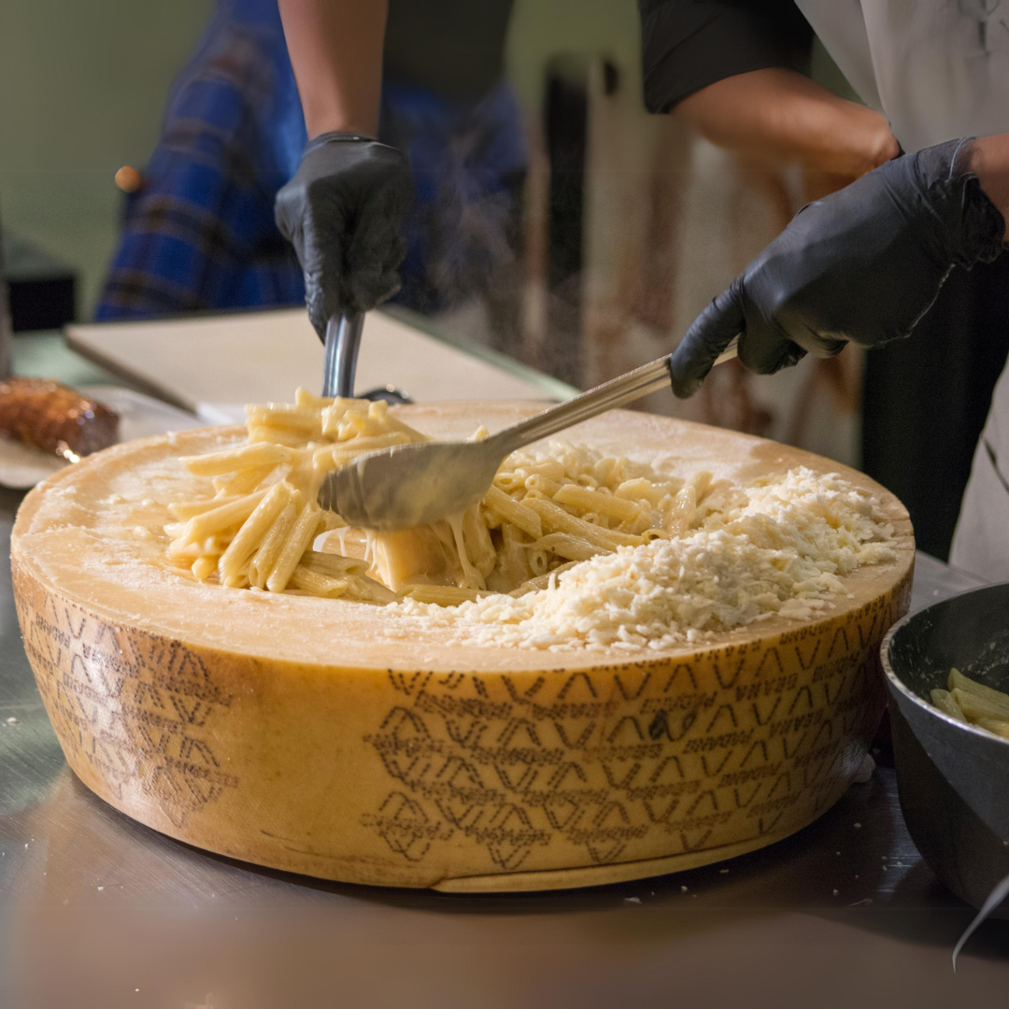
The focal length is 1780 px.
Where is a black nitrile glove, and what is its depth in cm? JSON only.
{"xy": [346, 222], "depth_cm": 103.1}
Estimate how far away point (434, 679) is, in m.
0.639
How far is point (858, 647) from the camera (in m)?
0.692
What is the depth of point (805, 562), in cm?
72.1
